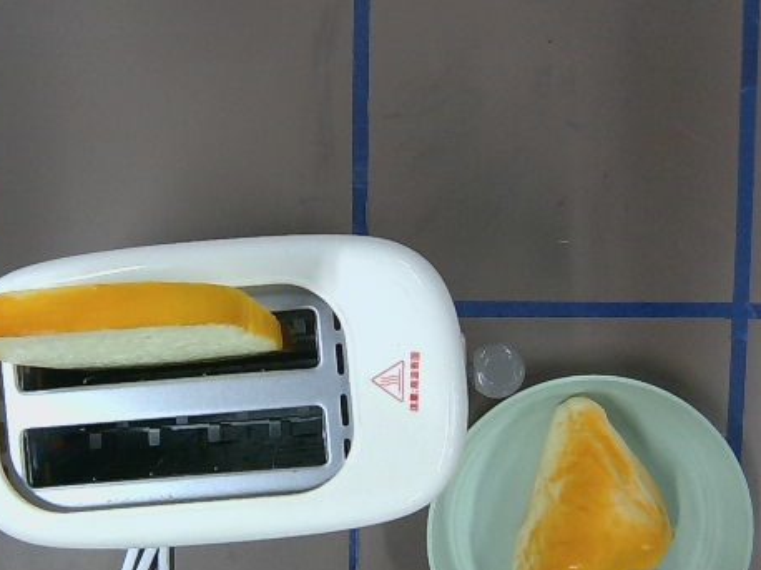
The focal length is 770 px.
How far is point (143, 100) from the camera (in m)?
0.48
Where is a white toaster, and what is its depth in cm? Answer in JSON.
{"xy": [392, 479], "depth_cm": 32.6}
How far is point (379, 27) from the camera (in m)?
0.47
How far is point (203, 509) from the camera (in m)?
0.33
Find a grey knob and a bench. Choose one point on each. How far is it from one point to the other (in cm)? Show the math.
Grey knob: pixel (499, 366), depth ≈ 33.9 cm
Bench: pixel (173, 83), depth ≈ 47.8 cm
Difference across the image ≈ 23.9 cm
Depth difference = 47.8 - 33.9 = 13.9 cm
Straight-line distance = sqrt(difference across the image^2 + depth difference^2) = sqrt(23.9^2 + 13.9^2) = 27.6 cm
